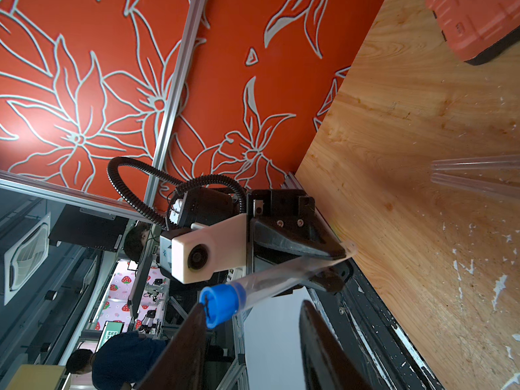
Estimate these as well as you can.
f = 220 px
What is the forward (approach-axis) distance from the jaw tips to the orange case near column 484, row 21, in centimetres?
27.6 centimetres forward.
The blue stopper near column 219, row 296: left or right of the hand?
Left!
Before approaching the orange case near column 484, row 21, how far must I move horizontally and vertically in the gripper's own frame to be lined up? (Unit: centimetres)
You'd move 28.8 centimetres right and 13.7 centimetres up.
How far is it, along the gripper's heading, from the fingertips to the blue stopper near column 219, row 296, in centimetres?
The blue stopper near column 219, row 296 is 0.9 centimetres ahead.
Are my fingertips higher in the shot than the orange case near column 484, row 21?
No.
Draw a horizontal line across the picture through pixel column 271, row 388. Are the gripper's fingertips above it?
Yes.
